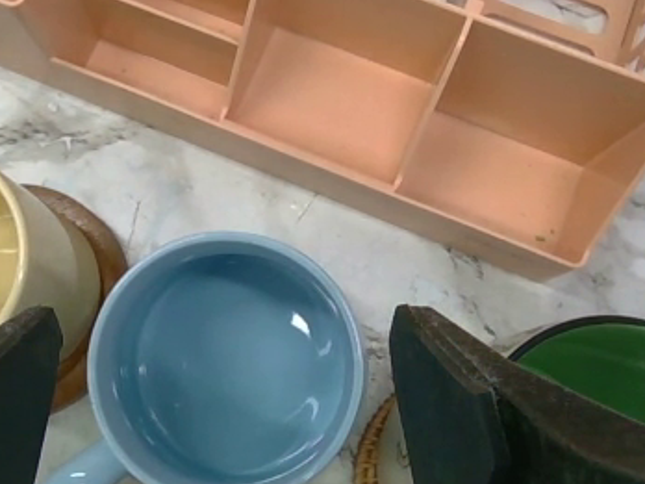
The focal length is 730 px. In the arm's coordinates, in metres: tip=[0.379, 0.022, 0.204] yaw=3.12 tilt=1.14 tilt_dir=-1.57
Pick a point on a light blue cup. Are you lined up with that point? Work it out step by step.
Light blue cup: at (227, 360)
Where the gripper would land, going straight down: (248, 373)
Offset right in the picture ≈ -0.010 m
Offset up in the picture ≈ 0.006 m
Picture right, in the arm's axes = (cos(yaw), sin(yaw)) = (cos(3.12), sin(3.12)) = (-1.000, 0.022)
Picture up, in the arm's axes = (-sin(yaw), cos(yaw)) = (-0.022, -1.000)
Move = offset right · picture right + offset up · picture up = -0.010 · (-1.000, 0.022) + 0.006 · (-0.022, -1.000) = (0.010, -0.006) m
Goal = tip + move = (0.379, 0.022) + (0.010, -0.006) = (0.389, 0.016) m
Distance to move = √(0.010² + (-0.006)²) = 0.012 m
Lined up (within 0.02 m)? 0.012 < 0.02, so yes
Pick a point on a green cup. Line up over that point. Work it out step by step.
Green cup: at (634, 366)
Where the gripper would land, going straight down: (248, 373)
Offset right in the picture ≈ 0.132 m
Offset up in the picture ≈ -0.004 m
Picture right, in the arm's axes = (cos(yaw), sin(yaw)) = (cos(3.12), sin(3.12)) = (-1.000, 0.022)
Picture up, in the arm's axes = (-sin(yaw), cos(yaw)) = (-0.022, -1.000)
Move = offset right · picture right + offset up · picture up = 0.132 · (-1.000, 0.022) + (-0.004) · (-0.022, -1.000) = (-0.132, 0.007) m
Goal = tip + move = (0.379, 0.022) + (-0.132, 0.007) = (0.247, 0.029) m
Distance to move = √((-0.132)² + 0.007²) = 0.132 m
Lined up to begin with (within 0.02 m)? 0.132 ≥ 0.02, so no
